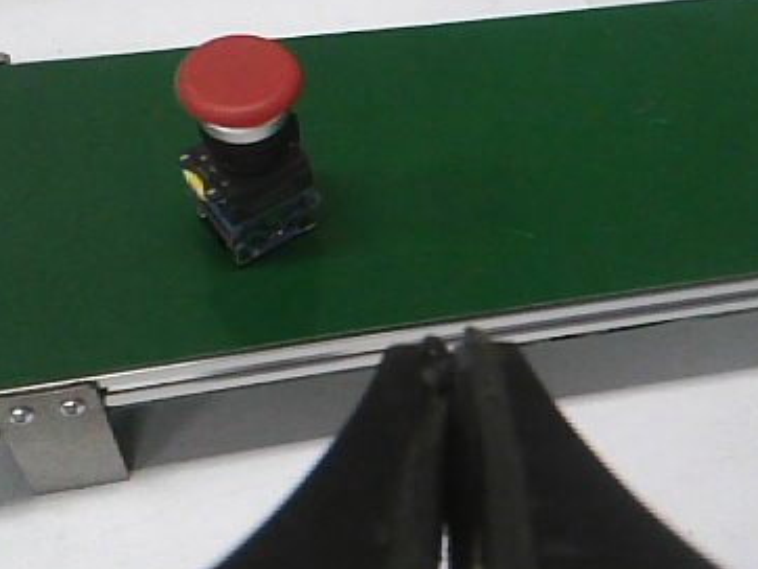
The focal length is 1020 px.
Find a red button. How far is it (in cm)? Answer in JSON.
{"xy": [241, 80], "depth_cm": 31.1}
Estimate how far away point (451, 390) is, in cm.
11.1
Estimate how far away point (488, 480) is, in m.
0.087
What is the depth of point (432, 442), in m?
0.096
